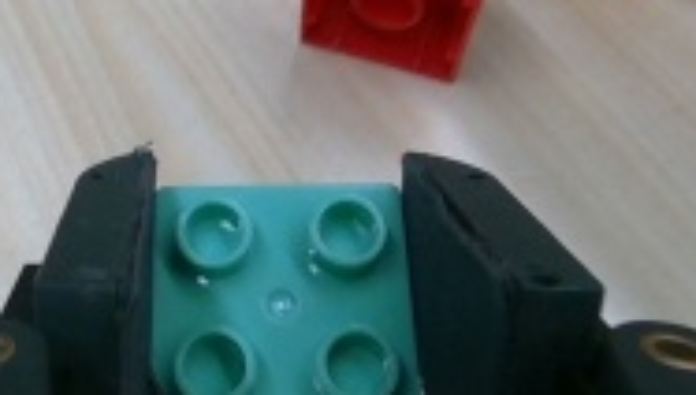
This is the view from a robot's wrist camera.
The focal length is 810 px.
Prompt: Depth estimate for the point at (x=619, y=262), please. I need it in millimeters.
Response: 149 millimeters

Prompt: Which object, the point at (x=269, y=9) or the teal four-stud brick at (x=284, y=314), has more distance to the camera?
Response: the point at (x=269, y=9)

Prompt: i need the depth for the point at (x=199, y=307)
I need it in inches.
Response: 3.8 inches

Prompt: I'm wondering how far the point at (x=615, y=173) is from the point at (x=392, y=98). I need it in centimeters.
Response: 4.2 centimeters

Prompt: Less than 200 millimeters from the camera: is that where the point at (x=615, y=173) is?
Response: yes

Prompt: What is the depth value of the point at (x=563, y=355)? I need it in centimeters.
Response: 7.6 centimeters

